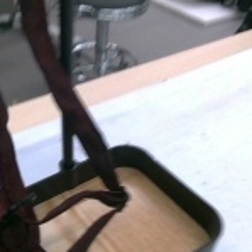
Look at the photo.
<question>Distance of the black upright rod at (x=66, y=51) from the lens?
A: 19.5 cm
B: 35.4 cm</question>
<answer>A</answer>
<question>Estimate the real-world distance between point (x=208, y=63) and point (x=163, y=97).
A: 13.1 cm
B: 18.9 cm</question>
<answer>A</answer>
<question>How far away from the viewer does point (x=191, y=124) sit?
A: 35.2 cm
B: 69.4 cm</question>
<answer>A</answer>
<question>Which would the camera see as farther away: point (x=26, y=183) or point (x=222, y=100)?
A: point (x=222, y=100)
B: point (x=26, y=183)</question>
<answer>A</answer>
<question>what is distance of point (x=163, y=97) to the camera
A: 12.6 cm
B: 18.3 cm
C: 38.6 cm
D: 26.6 cm</question>
<answer>C</answer>
